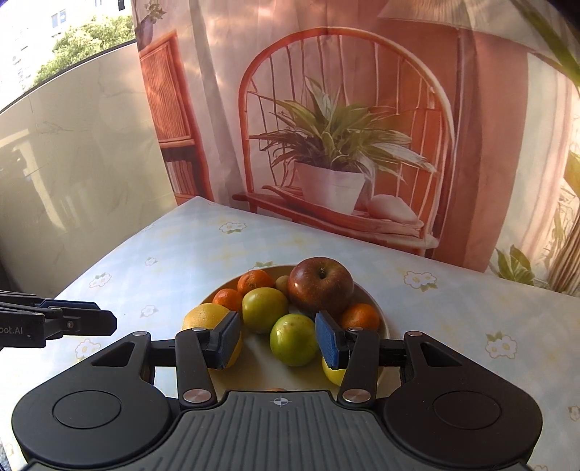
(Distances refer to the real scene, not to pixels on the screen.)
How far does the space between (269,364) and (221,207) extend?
37.8cm

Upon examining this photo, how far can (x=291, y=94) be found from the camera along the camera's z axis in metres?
0.40

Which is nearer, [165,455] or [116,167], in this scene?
[165,455]

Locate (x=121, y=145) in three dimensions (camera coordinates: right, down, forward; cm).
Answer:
(-54.6, -37.7, 77.9)

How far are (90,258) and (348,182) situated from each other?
1019 mm

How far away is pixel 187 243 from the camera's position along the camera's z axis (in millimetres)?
429

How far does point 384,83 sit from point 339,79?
72 millimetres

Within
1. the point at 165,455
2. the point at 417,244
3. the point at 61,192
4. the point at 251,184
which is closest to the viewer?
the point at 165,455

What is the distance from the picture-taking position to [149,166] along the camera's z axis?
2.831ft

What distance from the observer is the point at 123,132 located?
757 mm

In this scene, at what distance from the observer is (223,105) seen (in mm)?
492

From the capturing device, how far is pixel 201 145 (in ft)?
1.93

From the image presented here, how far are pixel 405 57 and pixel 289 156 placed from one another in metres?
0.28

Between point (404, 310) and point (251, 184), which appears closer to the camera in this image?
point (404, 310)

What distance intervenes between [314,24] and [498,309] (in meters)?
0.47

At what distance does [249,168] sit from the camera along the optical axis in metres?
0.56

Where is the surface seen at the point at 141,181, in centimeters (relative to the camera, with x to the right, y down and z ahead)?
(-50.0, -26.3, 88.4)

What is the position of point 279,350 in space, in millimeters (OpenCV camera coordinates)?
(2, 80, 214)

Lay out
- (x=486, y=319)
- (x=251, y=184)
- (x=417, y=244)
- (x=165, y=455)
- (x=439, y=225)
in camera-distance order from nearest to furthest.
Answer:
(x=165, y=455), (x=486, y=319), (x=439, y=225), (x=417, y=244), (x=251, y=184)

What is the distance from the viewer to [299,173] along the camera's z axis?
0.50m

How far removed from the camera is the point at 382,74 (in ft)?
0.99

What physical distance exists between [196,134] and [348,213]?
0.39 m

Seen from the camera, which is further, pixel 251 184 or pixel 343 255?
pixel 251 184
